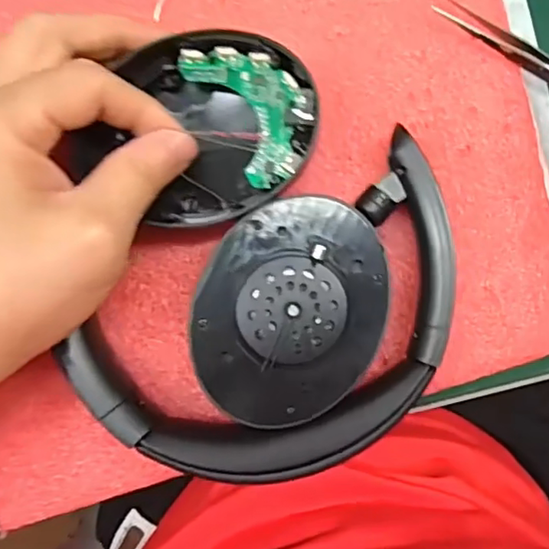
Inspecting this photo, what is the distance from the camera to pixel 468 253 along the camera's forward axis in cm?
25.0

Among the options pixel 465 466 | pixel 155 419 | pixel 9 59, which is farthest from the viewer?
pixel 465 466

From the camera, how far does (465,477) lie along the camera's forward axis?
373mm

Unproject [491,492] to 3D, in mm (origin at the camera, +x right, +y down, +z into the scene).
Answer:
(146, 147, 366)

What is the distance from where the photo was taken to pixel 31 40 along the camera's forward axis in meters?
0.217

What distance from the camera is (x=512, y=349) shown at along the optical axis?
0.248 m

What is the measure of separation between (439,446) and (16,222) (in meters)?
0.306

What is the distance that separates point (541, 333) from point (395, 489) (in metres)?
0.158

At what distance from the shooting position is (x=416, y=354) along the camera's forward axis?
0.753 feet

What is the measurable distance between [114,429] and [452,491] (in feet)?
0.739

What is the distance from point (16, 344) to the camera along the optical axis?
20.1 centimetres

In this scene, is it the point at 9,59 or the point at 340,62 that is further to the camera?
the point at 340,62

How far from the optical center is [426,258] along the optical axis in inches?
9.18

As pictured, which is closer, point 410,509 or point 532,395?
point 410,509

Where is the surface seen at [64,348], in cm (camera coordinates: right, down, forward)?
(-7.2, 2.7, 23.7)

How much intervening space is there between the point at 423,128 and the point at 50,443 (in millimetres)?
205

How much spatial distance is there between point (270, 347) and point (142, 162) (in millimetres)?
81

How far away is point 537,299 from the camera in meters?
0.246

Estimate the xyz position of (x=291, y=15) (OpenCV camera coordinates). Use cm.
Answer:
(1.0, -11.6, 26.0)

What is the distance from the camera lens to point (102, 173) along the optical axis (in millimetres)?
215

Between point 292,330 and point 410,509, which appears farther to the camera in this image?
point 410,509

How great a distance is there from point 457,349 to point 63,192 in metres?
0.165

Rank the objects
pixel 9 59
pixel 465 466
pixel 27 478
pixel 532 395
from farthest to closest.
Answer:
pixel 532 395 → pixel 465 466 → pixel 27 478 → pixel 9 59
